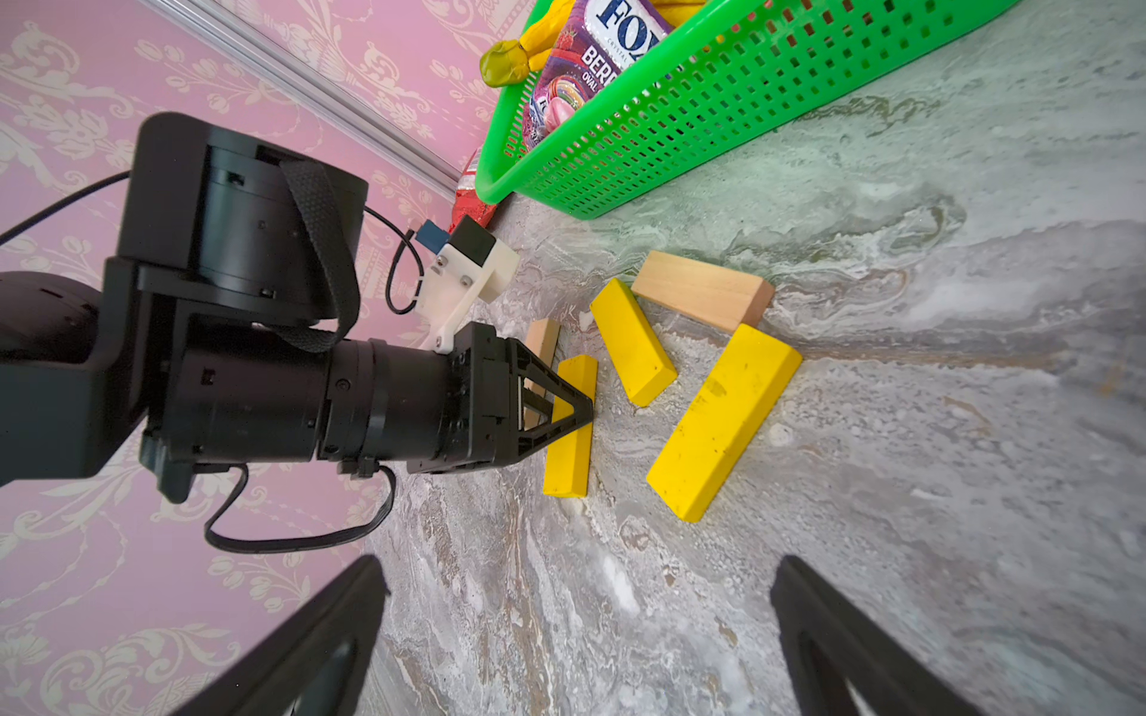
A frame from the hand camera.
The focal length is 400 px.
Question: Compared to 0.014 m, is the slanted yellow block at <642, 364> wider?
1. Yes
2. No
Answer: 1

